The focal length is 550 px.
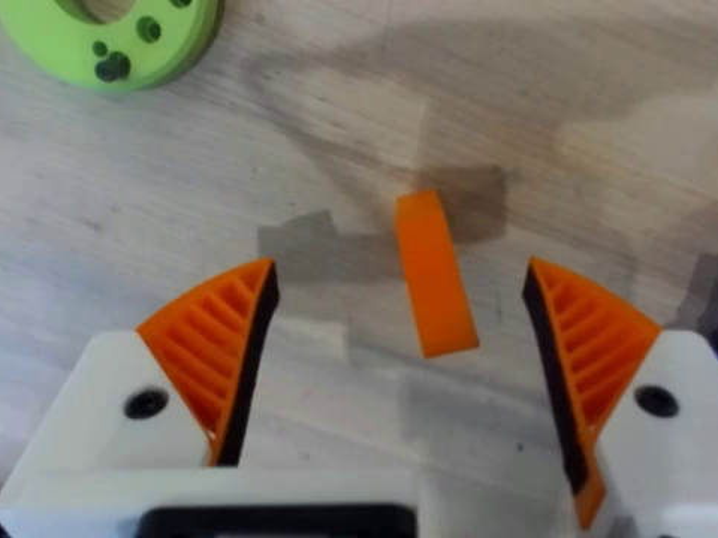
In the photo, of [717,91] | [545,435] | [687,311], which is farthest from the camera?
[545,435]

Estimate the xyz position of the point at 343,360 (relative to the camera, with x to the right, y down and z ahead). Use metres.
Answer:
(-0.008, 0.049, 0.292)

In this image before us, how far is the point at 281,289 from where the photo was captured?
28.0cm

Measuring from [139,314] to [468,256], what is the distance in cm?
17.2

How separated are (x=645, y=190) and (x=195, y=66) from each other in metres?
0.218

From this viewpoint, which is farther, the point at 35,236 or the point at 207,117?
the point at 35,236

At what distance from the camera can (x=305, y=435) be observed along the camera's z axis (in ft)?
1.012

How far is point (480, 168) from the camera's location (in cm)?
25.6

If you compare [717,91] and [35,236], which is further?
[35,236]

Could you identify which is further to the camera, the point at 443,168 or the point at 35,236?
the point at 35,236

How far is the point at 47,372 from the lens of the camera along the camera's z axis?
0.993 ft

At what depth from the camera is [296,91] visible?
9.85 inches

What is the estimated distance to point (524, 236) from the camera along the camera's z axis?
0.871 feet

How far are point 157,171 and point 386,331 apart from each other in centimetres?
13.7

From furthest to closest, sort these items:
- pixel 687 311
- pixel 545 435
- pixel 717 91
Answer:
pixel 545 435 > pixel 687 311 > pixel 717 91

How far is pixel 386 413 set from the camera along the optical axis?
30.1 cm

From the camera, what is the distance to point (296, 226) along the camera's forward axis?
0.886 ft

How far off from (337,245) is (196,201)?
71 mm

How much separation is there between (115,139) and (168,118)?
0.027 meters

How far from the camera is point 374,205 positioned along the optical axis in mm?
265

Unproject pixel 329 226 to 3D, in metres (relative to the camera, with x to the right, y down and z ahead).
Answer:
(-0.014, -0.021, 0.269)

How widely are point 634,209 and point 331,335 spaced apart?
0.538 feet

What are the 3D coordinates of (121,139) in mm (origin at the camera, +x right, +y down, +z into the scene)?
(-111, -61, 261)
